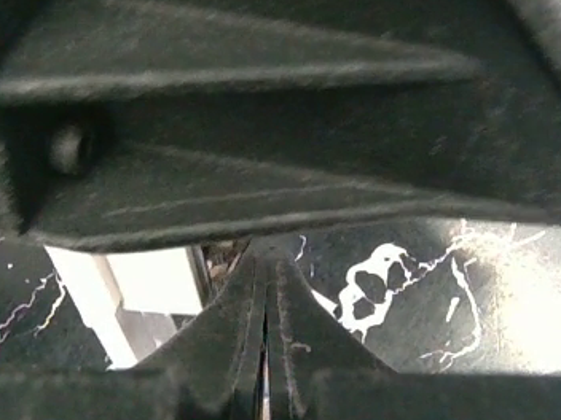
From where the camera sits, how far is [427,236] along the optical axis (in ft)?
0.910

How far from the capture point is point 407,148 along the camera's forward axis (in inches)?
2.94

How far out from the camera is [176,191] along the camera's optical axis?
0.246 feet

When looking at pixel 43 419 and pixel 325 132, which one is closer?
pixel 43 419

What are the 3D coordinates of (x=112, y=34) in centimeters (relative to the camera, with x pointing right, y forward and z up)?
(-1.6, 5.9, 1.7)

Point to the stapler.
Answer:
(137,285)

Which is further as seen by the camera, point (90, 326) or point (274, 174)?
point (90, 326)

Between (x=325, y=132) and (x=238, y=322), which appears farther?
(x=238, y=322)

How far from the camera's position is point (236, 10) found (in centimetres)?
6.2

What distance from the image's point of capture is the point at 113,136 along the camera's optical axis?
7.6 cm

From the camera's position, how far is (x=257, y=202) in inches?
3.00

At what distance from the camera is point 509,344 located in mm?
261

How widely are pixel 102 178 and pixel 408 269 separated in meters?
0.219

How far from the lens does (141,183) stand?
7.5cm

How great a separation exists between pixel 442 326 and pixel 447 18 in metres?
0.225

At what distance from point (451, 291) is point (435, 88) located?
0.709 feet

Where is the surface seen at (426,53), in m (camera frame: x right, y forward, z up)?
(0.015, 0.064, 0.016)
